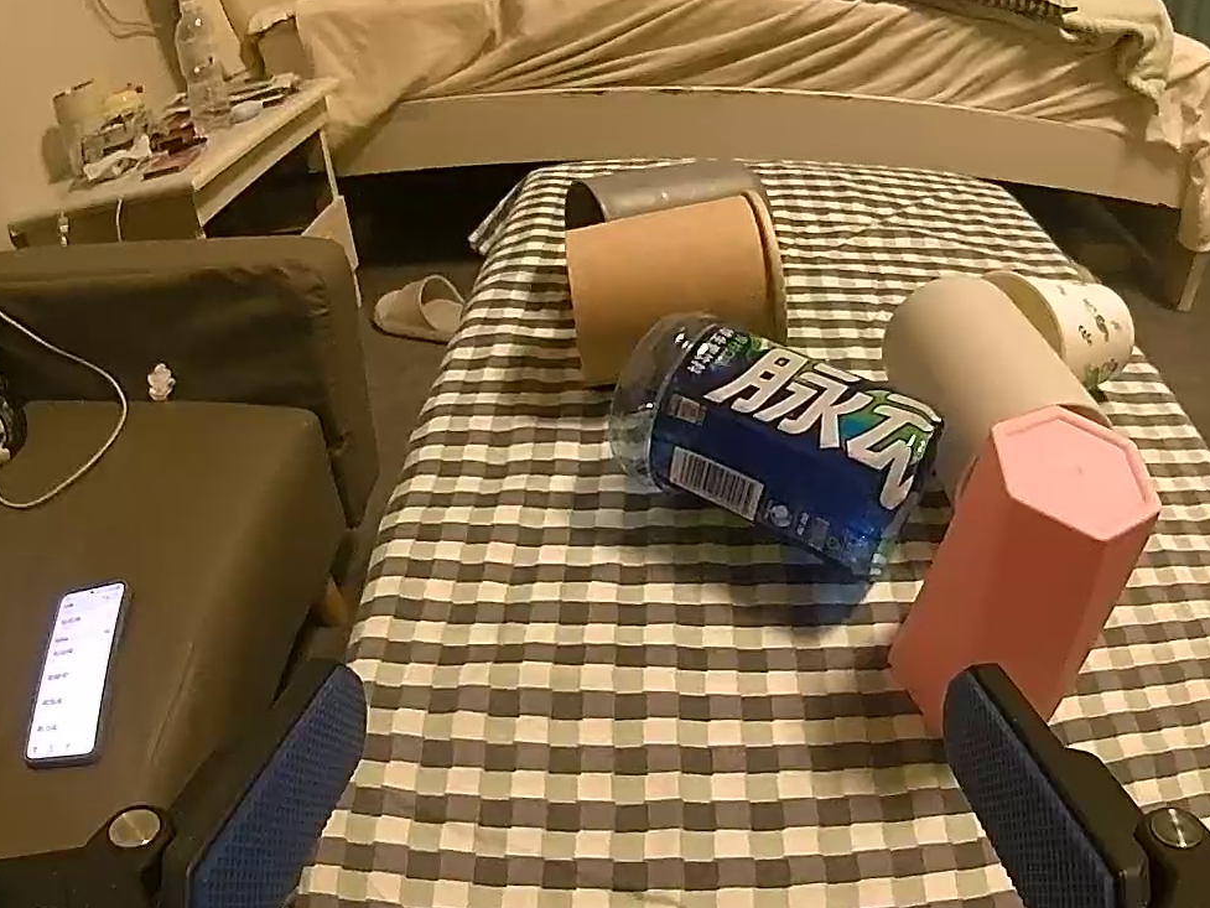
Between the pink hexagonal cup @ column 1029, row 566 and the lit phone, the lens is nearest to the pink hexagonal cup.
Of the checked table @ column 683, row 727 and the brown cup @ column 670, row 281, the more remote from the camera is the brown cup.
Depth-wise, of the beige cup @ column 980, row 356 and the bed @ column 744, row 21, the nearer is the beige cup.
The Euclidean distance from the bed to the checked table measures 1250 mm.
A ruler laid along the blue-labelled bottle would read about 109 mm.
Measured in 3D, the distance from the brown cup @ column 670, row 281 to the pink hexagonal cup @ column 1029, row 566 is 188 mm.
